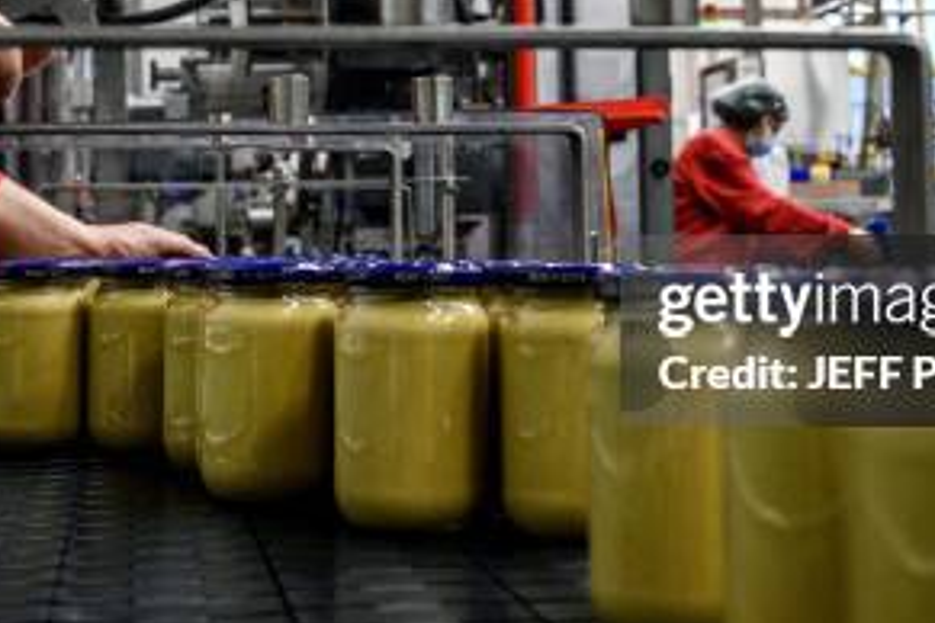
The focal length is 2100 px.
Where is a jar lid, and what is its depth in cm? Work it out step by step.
Pixel: (416, 274)
Endpoints: (351, 274), (483, 274)
Apparent span = 483 - 351 = 132 px
Actual span ≈ 6.6 cm
Distance = focal length × actual span / apparent span = 2100 × 6.6 / 132 = 105.0 cm
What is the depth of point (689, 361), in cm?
84.4
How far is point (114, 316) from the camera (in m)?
1.292
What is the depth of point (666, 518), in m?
0.841
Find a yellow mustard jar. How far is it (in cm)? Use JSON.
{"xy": [653, 486], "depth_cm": 84.5}
